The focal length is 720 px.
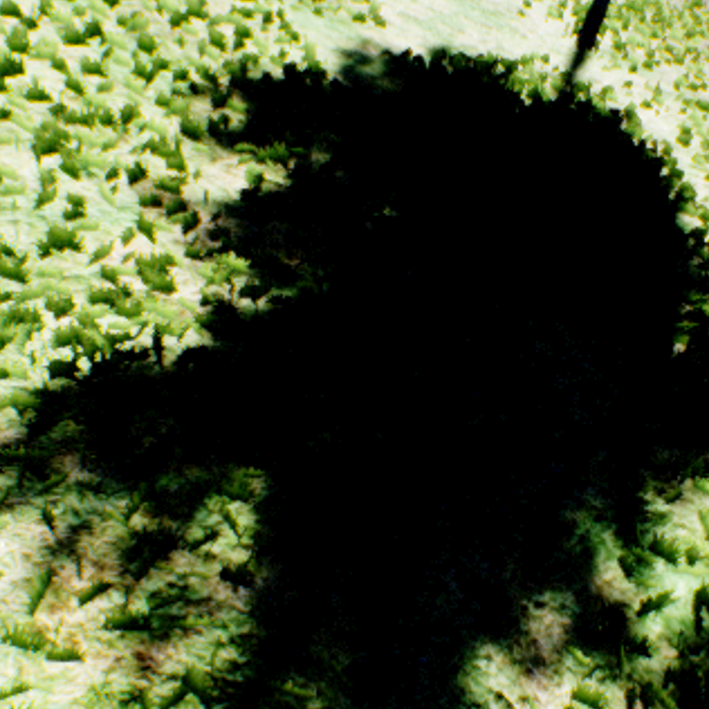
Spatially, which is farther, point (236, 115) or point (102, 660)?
point (236, 115)

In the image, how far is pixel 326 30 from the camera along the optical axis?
4.62 m

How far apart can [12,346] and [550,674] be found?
73.2 inches

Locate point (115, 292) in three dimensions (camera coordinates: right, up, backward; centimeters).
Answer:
(-75, 21, -259)

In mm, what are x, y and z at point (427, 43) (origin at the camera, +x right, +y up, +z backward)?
(538, 2112, -4857)

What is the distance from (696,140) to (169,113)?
11.6ft

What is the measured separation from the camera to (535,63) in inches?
200

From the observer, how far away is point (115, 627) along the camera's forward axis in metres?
1.81

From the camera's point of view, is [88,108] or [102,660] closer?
[102,660]

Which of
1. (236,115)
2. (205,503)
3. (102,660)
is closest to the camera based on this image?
(102,660)

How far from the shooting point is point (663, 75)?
558 centimetres

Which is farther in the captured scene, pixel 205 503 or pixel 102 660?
pixel 205 503

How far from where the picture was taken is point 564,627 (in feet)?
6.66

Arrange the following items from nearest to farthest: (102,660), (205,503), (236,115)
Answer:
(102,660) → (205,503) → (236,115)

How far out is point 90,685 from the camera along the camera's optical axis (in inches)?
68.2

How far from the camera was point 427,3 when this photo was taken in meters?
5.41

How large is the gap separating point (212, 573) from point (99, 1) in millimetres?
3250

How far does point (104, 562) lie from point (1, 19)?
9.66 ft

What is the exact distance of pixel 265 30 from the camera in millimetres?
4367

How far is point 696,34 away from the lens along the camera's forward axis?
6451 mm

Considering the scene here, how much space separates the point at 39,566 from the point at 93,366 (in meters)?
0.69

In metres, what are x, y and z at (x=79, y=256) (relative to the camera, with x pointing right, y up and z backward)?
(-0.92, 0.34, -2.76)

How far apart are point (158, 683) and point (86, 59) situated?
291 centimetres
